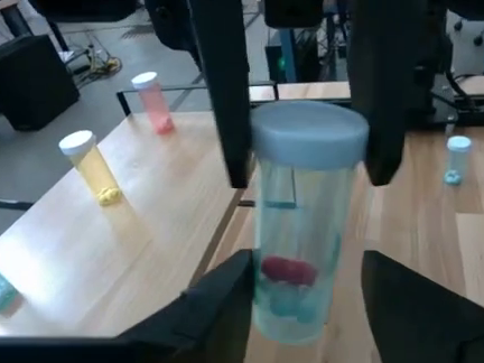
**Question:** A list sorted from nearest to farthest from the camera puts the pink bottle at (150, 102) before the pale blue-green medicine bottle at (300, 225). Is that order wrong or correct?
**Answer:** wrong

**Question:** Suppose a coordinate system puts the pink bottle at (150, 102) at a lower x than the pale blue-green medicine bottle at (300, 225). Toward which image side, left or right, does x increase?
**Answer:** right

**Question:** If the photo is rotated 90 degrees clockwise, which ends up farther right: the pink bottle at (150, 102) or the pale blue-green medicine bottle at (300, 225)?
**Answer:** the pink bottle

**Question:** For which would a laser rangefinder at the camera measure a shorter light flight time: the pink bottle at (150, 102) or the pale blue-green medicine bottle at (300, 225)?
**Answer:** the pale blue-green medicine bottle

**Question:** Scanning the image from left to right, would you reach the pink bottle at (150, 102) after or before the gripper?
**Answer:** before

